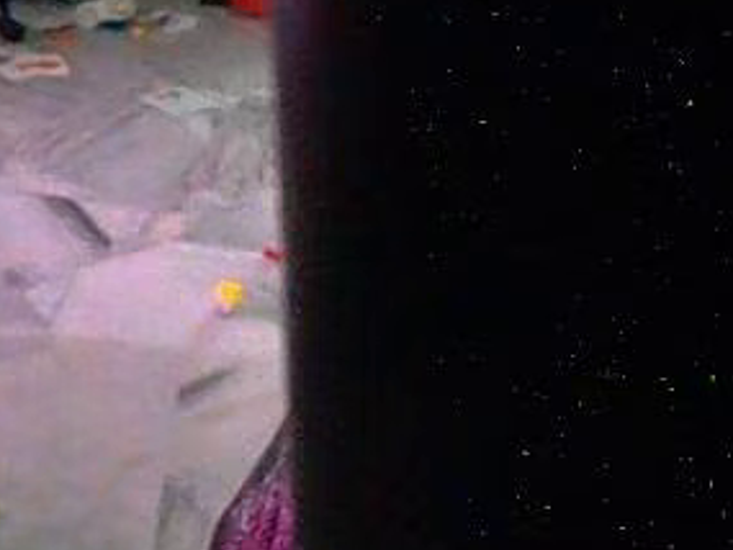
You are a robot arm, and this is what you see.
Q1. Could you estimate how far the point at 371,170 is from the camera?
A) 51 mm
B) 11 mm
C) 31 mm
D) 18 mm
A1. A

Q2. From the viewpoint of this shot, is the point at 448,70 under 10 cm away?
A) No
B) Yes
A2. B

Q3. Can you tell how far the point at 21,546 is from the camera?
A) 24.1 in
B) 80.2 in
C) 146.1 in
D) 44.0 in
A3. D

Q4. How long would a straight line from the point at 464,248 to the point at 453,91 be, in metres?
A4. 0.008 m.

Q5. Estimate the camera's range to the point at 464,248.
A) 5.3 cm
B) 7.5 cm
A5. A

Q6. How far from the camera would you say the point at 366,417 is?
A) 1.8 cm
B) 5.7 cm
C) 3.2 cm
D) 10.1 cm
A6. B

